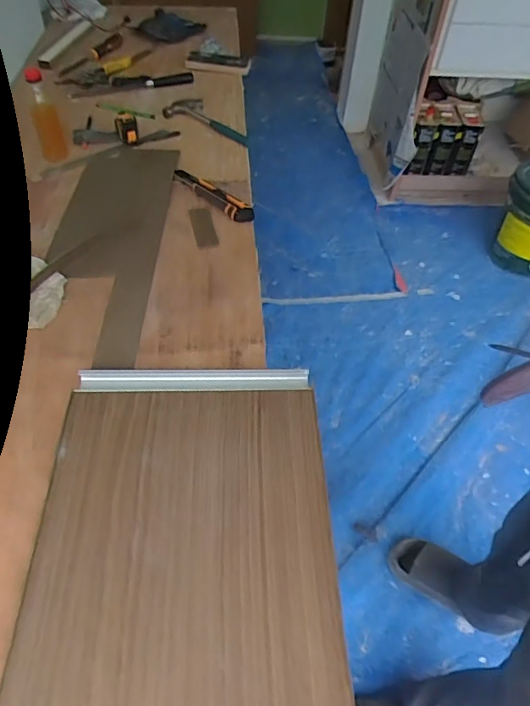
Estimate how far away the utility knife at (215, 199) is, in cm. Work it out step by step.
Edge pixels: (174, 172), (253, 220)
Physical span across the view ≈ 18.5 cm
Span in the image = sqrt((253 - 174)^2 + (220 - 172)^2) = 92 px
Focal length ≈ 500 px
Depth = focal length * physical span / span in the image = 500 * 18.5 / 92 = 100.5 cm
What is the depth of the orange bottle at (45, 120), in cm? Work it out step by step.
Edge pixels: (30, 66), (59, 162)
Physical span across the view ≈ 20.5 cm
Span in the image = sqrt((59 - 30)^2 + (162 - 66)^2) = 100 px
Depth = focal length * physical span / span in the image = 500 * 20.5 / 100 = 102.5 cm
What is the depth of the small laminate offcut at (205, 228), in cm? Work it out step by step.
Edge pixels: (198, 207), (209, 248)
Physical span across the view ≈ 8.0 cm
Span in the image = sqrt((209 - 198)^2 + (248 - 207)^2) = 42 px
Depth = focal length * physical span / span in the image = 500 * 8.0 / 42 = 95.2 cm
